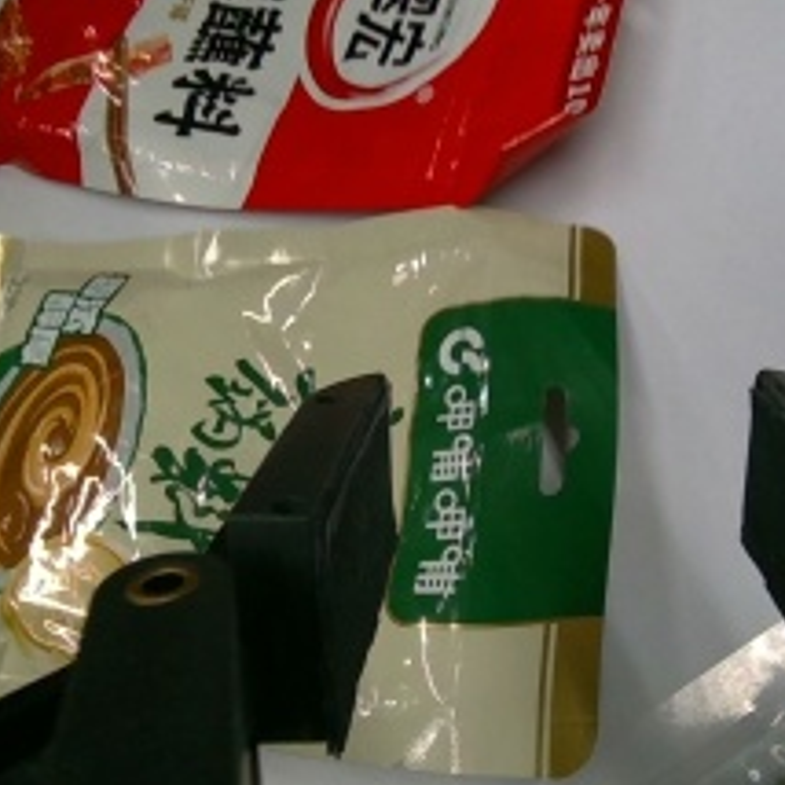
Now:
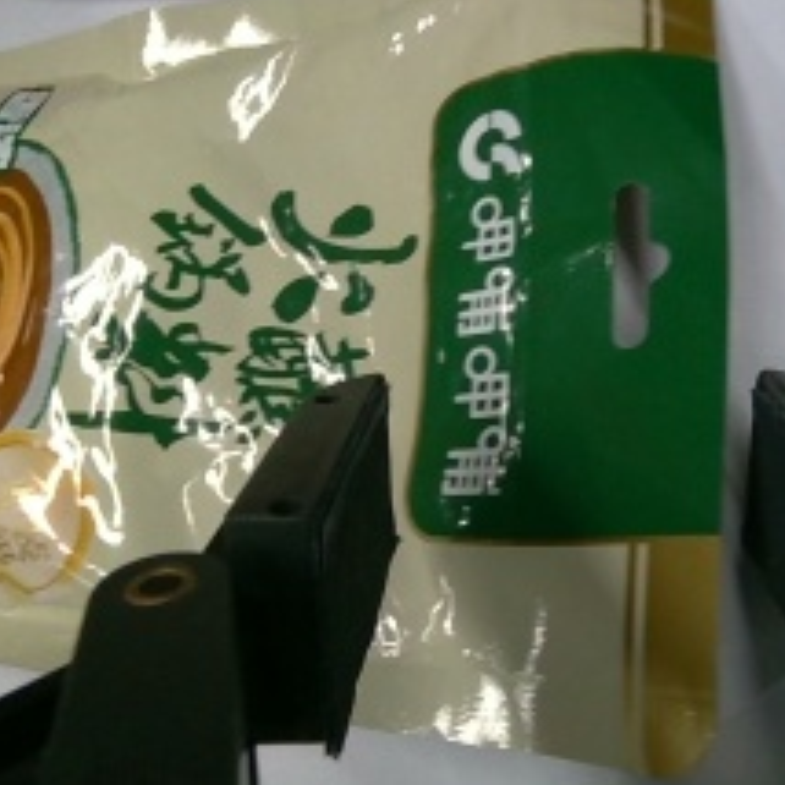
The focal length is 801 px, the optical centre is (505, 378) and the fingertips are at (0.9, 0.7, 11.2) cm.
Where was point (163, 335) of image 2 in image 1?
[207, 467]
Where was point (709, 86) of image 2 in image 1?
[610, 326]
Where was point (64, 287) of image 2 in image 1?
[131, 426]
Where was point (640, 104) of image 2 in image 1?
[564, 334]
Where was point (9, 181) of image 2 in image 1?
[91, 343]
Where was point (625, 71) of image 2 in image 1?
[555, 311]
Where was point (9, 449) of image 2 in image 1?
[74, 546]
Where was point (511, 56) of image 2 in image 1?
[478, 293]
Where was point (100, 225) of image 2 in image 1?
[164, 382]
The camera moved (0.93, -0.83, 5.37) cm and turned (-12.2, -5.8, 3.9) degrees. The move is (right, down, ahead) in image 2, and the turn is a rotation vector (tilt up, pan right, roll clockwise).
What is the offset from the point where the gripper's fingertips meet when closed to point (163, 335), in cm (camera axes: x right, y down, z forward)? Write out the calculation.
In image 1: (207, 467)
Lens distortion: small
With the camera's turn undone = (207, 467) rotated by (12.2, 5.8, -3.9) degrees = (298, 312)
Disparity in x = 298 - 163 = 135 px
Pixels from centre = 298 - 505 = -207 px
Depth = (focal length · move right - pixels from centre · move ahead) / disparity = (801 · 0.93 - (-207) · 5.37) / 135 = (744.93 - (-1111.59)) / 135 = 1856.52 / 135 = 13.8 cm
Right of the camera = (x - centre x) · depth / focal length = (163 - 505) · 13.8 / 801 = -5.9 cm
Down from the camera = (y - centre y) · depth / focal length = (335 - 378) · 13.8 / 801 = -0.7 cm
Offset = (right, down, depth) - fingertips = (-5.9, -0.7, 13.8) - (0.9, 0.7, 11.2) = (-6.8, -1.4, 2.6) cm
Between the fingers? no
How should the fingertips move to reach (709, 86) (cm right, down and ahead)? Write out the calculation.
In image 1: (610, 326)
Lens distortion: small
With the camera's turn undone = (610, 326) rotated by (12.2, 5.8, -3.9) degrees = (690, 136)
Disparity in y = 136 - 86 = 50 px
Pixels from centre = 136 - 378 = -242 px
Depth = (focal length · move down - pixels from centre · move ahead) / disparity = (801 · (-0.83) - (-242) · 5.37) / 50 = (-664.83 - (-1299.54)) / 50 = 634.71 / 50 = 12.7 cm
Right of the camera = (x - centre x) · depth / focal length = (709 - 505) · 12.7 / 801 = 3.2 cm
Down from the camera = (y - centre y) · depth / focal length = (86 - 378) · 12.7 / 801 = -4.6 cm
Offset = (right, down, depth) - fingertips = (3.2, -4.6, 12.7) - (0.9, 0.7, 11.2) = (2.3, -5.3, 1.5) cm
Between the fingers? no
